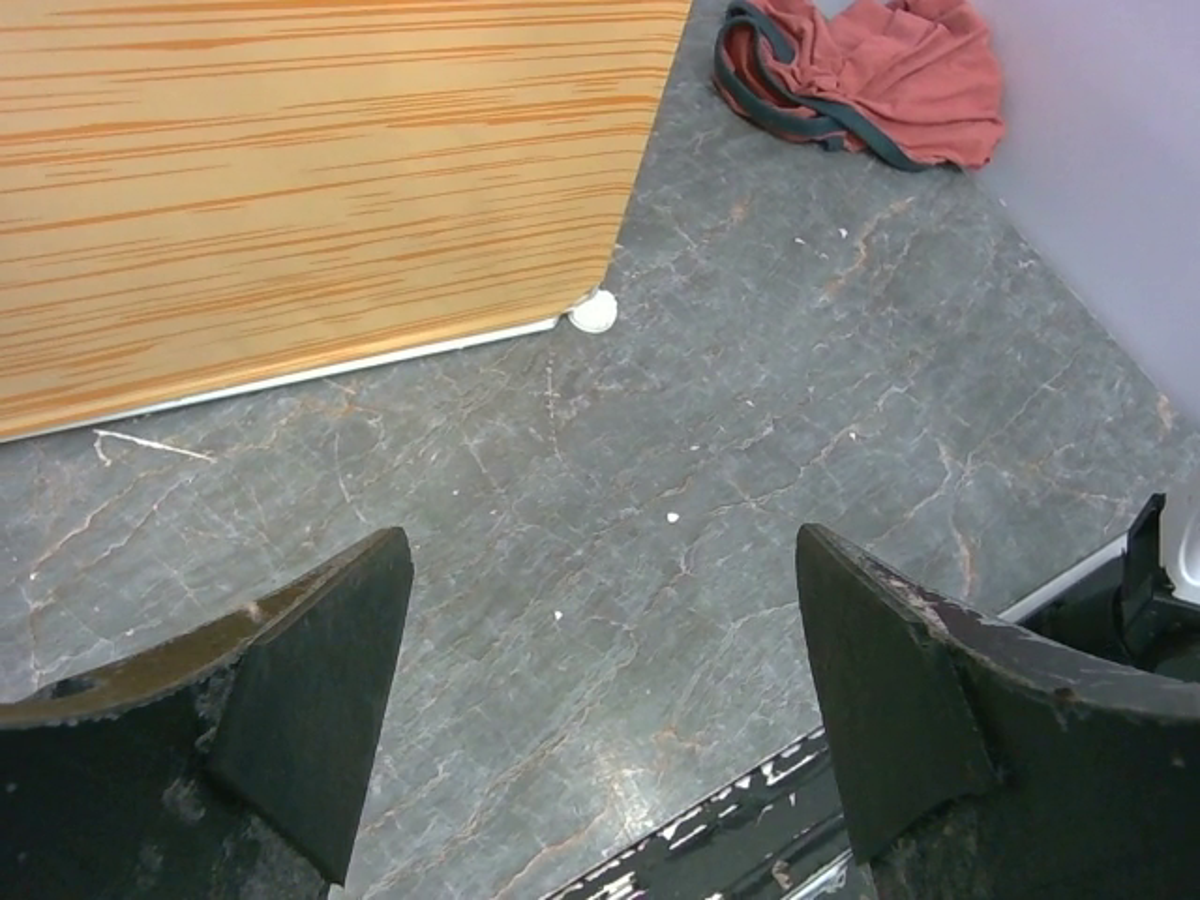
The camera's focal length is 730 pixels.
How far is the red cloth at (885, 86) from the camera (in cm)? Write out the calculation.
Physical size ≈ 28.1 cm
Edges: (715, 86), (1002, 86)
Apparent size = 1002 - 715 = 287 px
Depth = focal length · physical size / apparent size = 730 · 28.1 / 287 = 71.5 cm
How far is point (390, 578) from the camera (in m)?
0.136
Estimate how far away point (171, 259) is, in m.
0.337
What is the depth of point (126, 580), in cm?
38.2
